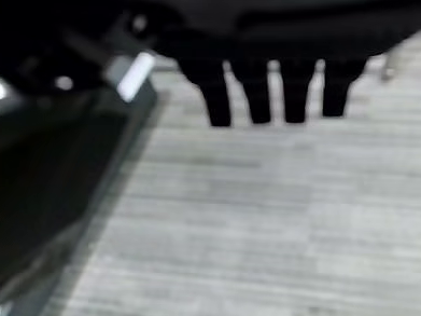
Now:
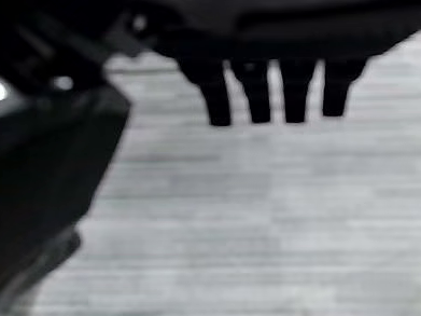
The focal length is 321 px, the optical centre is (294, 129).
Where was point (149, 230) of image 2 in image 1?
[185, 233]
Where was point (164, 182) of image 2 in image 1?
[203, 184]
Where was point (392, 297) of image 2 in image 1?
out of view
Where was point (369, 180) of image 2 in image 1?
out of view
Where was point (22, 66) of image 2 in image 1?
on the gripper
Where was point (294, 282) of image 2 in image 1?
[329, 310]
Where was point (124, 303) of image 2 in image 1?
[155, 307]
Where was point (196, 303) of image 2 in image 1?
out of view
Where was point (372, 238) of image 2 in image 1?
[420, 273]
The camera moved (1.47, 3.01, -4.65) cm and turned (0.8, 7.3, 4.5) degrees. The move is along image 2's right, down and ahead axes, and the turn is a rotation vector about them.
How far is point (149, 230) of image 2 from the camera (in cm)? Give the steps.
Same point in image 1: (185, 233)
Lens distortion: small
Without the rotation = (185, 233) rotated by (-0.8, -7.3, -4.5) degrees = (146, 254)
Shift in y = 254 − 230 = 24 px
Pixels from centre = 254 − 129 = 125 px
Depth = (focal length × move down − pixels from centre × move ahead) / shift = (321 × 3.01 − 125 × (-4.65)) / 24 = (966.21 − (-581.25)) / 24 = 1547.46 / 24 = 64.5 cm
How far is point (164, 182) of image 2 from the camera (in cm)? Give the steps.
Same point in image 1: (203, 184)
Lens distortion: small
Without the rotation = (203, 184) rotated by (-0.8, -7.3, -4.5) degrees = (162, 200)
Shift in y = 200 − 182 = 18 px
Pixels from centre = 200 − 129 = 71 px
Depth = (focal length × move down − pixels from centre × move ahead) / shift = (321 × 3.01 − 71 × (-4.65)) / 18 = (966.21 − (-330.15)) / 18 = 1296.36 / 18 = 72.0 cm
